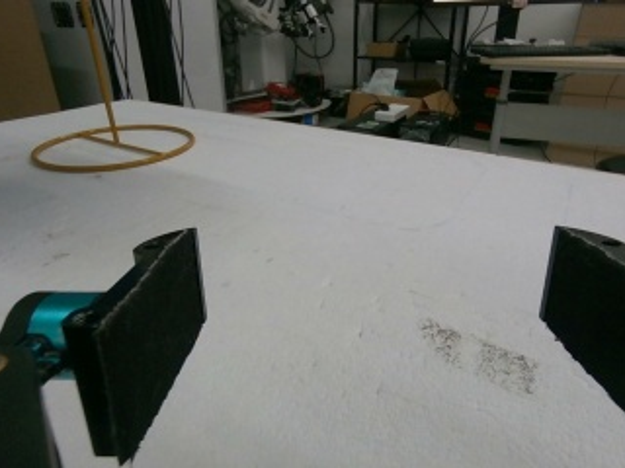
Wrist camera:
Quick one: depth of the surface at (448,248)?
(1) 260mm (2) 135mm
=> (1)
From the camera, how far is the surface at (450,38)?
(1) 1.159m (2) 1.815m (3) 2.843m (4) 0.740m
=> (3)
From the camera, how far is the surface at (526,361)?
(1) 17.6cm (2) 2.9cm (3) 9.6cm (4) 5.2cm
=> (1)
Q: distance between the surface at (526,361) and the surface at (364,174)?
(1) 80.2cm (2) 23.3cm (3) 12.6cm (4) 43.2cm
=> (2)
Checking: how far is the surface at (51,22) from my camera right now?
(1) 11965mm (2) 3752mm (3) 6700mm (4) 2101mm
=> (4)
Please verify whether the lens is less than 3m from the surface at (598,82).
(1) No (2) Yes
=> (2)
